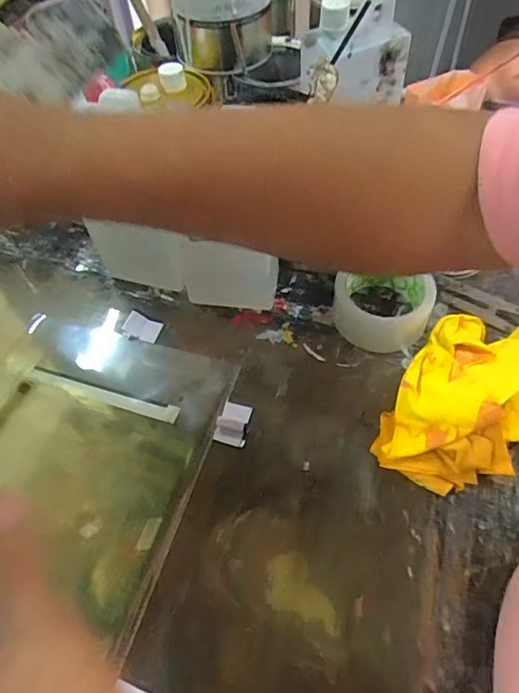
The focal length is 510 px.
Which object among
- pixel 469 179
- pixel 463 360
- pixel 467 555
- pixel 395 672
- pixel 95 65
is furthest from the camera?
pixel 463 360

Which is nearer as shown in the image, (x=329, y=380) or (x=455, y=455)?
(x=455, y=455)

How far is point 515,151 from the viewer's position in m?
0.243

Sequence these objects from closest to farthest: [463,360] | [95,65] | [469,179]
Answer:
1. [469,179]
2. [95,65]
3. [463,360]

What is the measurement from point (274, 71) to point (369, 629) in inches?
23.44

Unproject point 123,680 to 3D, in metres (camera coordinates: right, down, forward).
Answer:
(-0.098, 0.239, 0.379)

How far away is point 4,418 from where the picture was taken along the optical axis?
486mm

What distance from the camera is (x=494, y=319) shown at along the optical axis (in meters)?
0.529

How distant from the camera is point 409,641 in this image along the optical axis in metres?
0.381

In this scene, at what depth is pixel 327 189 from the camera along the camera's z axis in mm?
243

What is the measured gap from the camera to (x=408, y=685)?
369 millimetres

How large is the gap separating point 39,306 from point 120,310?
0.093m

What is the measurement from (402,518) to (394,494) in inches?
0.78

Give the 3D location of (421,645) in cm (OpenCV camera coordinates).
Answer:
(11.7, 21.4, 37.8)

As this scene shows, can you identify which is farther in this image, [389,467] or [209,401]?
[209,401]

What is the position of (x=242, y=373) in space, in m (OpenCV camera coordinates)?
(-0.017, 0.027, 0.516)

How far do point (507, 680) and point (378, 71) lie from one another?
1.668 feet

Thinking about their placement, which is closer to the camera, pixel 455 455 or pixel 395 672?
pixel 395 672

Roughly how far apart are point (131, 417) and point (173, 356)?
7.7 cm

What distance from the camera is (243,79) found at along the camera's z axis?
20.76 inches

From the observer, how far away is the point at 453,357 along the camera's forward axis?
0.468 m

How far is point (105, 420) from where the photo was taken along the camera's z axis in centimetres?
49.2

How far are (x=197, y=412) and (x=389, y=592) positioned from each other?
0.227 m
